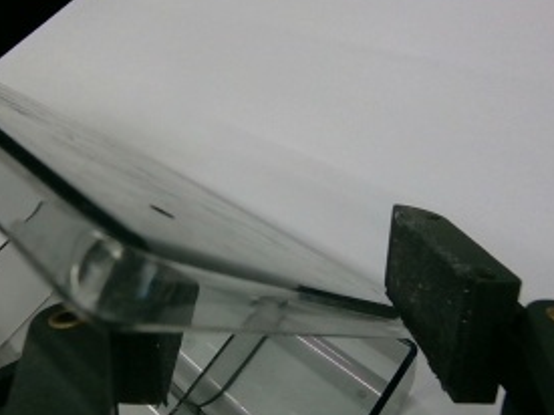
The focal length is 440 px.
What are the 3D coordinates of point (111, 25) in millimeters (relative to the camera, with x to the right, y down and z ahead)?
(-155, -171, 402)

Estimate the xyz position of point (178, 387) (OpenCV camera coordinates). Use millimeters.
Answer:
(-43, 78, 187)

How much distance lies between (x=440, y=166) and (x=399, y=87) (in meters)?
0.064

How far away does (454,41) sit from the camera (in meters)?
0.273

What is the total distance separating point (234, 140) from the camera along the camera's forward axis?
0.892ft

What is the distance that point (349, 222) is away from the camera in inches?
8.56

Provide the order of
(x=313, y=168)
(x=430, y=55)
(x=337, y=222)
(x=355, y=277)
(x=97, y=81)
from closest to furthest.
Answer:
(x=355, y=277)
(x=337, y=222)
(x=313, y=168)
(x=430, y=55)
(x=97, y=81)

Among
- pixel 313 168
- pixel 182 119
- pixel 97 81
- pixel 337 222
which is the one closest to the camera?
pixel 337 222

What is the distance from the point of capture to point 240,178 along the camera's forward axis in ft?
0.828

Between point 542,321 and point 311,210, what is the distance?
6.35 inches

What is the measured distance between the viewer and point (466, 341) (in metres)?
0.074

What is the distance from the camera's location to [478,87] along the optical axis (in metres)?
0.247

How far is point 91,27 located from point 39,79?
7.4 cm

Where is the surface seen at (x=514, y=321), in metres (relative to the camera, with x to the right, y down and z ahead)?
(0.039, 0.019, 0.073)

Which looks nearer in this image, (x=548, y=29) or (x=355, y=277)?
(x=355, y=277)

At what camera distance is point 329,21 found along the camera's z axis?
1.043 feet

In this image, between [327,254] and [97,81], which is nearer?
[327,254]

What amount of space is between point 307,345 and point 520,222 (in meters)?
0.107

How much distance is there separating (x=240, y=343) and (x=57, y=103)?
10.75 inches

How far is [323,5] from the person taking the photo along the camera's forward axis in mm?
331

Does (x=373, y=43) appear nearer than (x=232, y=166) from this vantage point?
No

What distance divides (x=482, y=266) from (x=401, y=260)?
0.021 m

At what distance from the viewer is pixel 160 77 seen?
33.3 centimetres
